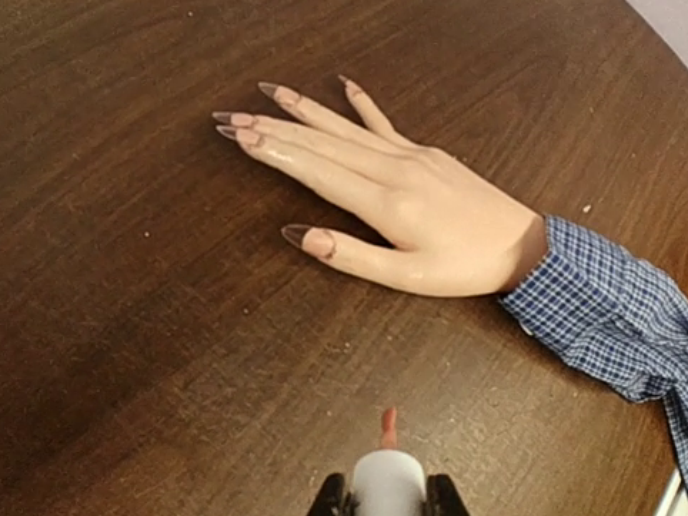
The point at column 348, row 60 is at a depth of 29.6 cm.
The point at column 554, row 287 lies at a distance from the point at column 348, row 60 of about 19.1 cm.
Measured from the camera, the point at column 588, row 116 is 35.6 cm away.
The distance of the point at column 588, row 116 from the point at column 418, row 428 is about 29.4 cm.
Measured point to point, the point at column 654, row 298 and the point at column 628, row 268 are 2.5 cm apart.
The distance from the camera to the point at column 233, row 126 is 22.7 cm.
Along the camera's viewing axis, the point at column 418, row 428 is 23.2 cm out.
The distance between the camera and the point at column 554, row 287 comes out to 22.8 cm.
